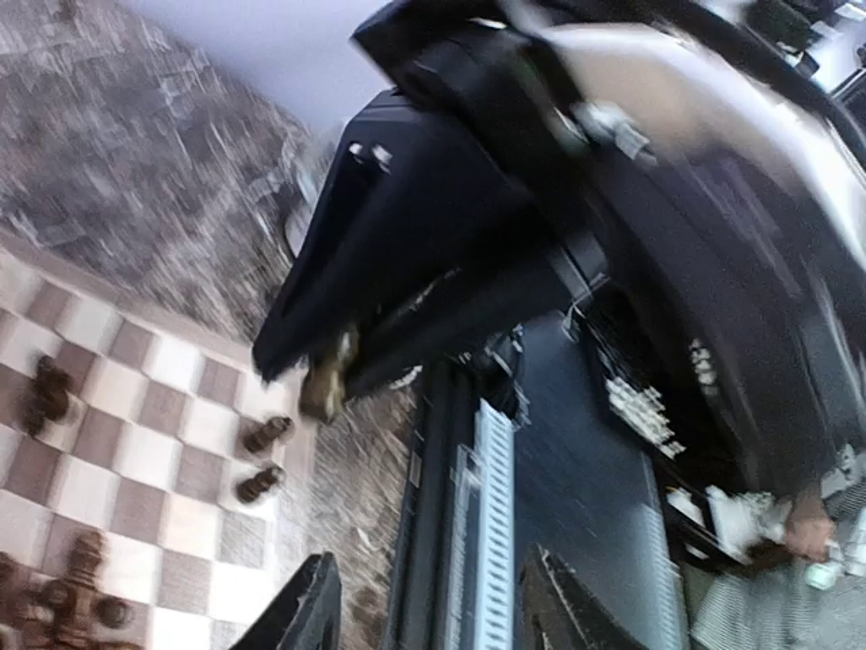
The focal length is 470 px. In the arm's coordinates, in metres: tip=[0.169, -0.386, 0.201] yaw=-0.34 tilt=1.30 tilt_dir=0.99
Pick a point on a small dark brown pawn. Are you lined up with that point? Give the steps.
Small dark brown pawn: pixel (115, 615)
Going straight down, the gripper lands at: (211, 621)
Offset right in the image ~ -0.047 m
Offset up in the image ~ -0.012 m
Image right, in the arm's axes = (cos(yaw), sin(yaw)) = (cos(-0.34), sin(-0.34)) = (0.943, -0.333)
Image up, in the arm's axes = (-sin(yaw), cos(yaw)) = (0.333, 0.943)
Move = offset right * image right + offset up * image up = -0.047 * (0.943, -0.333) + (-0.012) * (0.333, 0.943) = (-0.048, 0.004) m
Target = tip + move = (0.169, -0.386) + (-0.048, 0.004) = (0.121, -0.382) m
Distance to move = sqrt((-0.048)**2 + 0.004**2) = 0.048 m
Lined up (within 0.02 m)? 0.048 >= 0.02, so no
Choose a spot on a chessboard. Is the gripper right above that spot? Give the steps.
Chessboard: pixel (142, 466)
Going straight down, the gripper lands at: (211, 621)
Offset right in the image ~ -0.054 m
Offset up in the image ~ 0.066 m
Image right, in the arm's axes = (cos(yaw), sin(yaw)) = (cos(-0.34), sin(-0.34)) = (0.943, -0.333)
Image up, in the arm's axes = (-sin(yaw), cos(yaw)) = (0.333, 0.943)
Move = offset right * image right + offset up * image up = -0.054 * (0.943, -0.333) + 0.066 * (0.333, 0.943) = (-0.029, 0.080) m
Target = tip + move = (0.169, -0.386) + (-0.029, 0.080) = (0.140, -0.306) m
Distance to move = sqrt((-0.029)**2 + 0.080**2) = 0.085 m
Lined up (within 0.02 m)? 0.085 >= 0.02, so no
